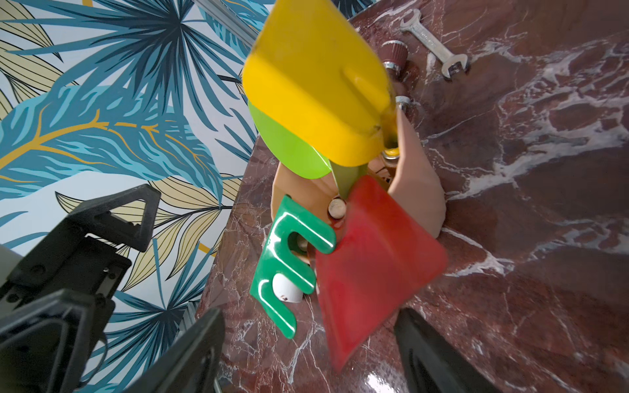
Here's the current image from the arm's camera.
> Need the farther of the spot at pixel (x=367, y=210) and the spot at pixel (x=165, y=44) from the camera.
the spot at pixel (x=165, y=44)
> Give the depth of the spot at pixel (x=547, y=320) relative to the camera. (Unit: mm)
149 millimeters
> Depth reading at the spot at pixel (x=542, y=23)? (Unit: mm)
201 millimeters
